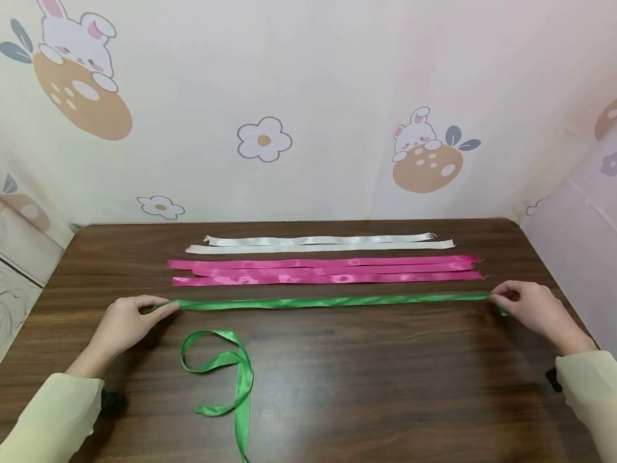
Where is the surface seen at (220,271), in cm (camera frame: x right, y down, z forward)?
(-16.8, 8.4, 57.8)

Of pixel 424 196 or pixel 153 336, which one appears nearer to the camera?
pixel 153 336

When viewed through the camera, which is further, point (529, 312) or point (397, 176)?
point (397, 176)

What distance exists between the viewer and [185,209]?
2.089 feet

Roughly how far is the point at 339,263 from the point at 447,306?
22.3cm

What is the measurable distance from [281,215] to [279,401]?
377mm

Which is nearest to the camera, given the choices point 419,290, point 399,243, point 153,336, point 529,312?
point 529,312

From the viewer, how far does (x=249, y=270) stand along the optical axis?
1.925ft

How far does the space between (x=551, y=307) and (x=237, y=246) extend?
55.8 cm

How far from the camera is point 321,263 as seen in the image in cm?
59.9

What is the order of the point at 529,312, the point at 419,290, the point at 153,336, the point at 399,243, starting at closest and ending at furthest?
1. the point at 529,312
2. the point at 153,336
3. the point at 419,290
4. the point at 399,243

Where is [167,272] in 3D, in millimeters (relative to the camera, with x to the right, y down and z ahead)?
(-272, 88, 592)

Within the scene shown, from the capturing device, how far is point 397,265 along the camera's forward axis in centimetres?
60.1

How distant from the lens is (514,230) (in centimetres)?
69.0

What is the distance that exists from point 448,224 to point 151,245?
2.168ft

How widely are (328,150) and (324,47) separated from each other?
182 millimetres

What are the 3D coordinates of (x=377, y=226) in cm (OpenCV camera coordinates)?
(15.7, -1.2, 67.4)

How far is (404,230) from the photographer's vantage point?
67.9 cm

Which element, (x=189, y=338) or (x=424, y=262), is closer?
(x=189, y=338)

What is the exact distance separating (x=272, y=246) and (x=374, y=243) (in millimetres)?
215

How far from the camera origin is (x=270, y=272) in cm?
58.9

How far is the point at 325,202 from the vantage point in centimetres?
62.9

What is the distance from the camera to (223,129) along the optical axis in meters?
0.57
